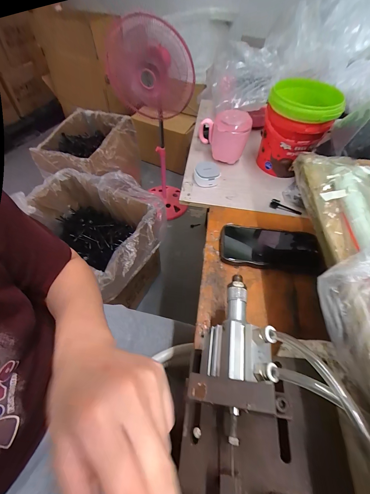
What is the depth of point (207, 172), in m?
0.478
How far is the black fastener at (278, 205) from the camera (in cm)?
45.8
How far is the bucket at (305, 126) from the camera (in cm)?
47.5
